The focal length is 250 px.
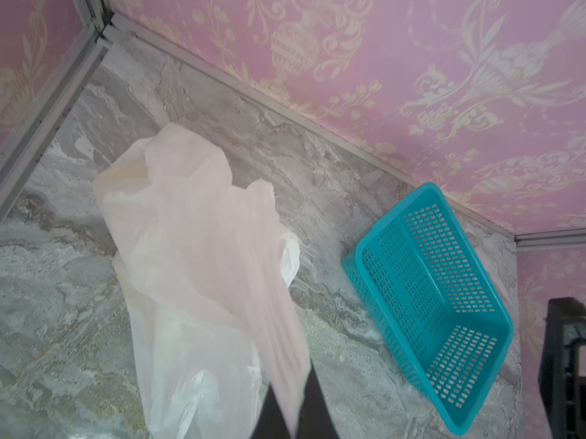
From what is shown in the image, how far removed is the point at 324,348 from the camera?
1.488 ft

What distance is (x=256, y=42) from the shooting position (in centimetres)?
41.9

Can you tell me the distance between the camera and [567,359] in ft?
0.52

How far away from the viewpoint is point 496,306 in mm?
515

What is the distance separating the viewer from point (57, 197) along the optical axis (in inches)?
13.49

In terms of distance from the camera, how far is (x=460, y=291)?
553 mm

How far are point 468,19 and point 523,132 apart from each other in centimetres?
24.7

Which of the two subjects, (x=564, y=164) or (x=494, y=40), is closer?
(x=494, y=40)

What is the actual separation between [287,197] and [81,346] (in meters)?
0.36

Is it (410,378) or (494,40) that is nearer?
(494,40)

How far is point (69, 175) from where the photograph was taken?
352 mm

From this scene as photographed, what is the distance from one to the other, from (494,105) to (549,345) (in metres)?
0.38

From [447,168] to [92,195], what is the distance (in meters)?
0.70

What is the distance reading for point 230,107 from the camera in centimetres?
46.7

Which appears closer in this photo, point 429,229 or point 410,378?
point 410,378

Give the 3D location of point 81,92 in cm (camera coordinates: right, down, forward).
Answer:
(-32.3, -18.2, 37.7)

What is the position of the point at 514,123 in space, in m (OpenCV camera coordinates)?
(0.389, -0.158, 0.427)

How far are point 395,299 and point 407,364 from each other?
122 millimetres

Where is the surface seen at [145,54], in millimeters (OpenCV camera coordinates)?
(-253, -266, 423)

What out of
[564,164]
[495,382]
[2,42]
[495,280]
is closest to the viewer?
[2,42]

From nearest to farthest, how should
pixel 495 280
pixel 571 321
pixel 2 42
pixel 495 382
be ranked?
1. pixel 571 321
2. pixel 2 42
3. pixel 495 382
4. pixel 495 280

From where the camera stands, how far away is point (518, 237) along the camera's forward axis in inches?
30.55

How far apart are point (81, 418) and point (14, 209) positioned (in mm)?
263
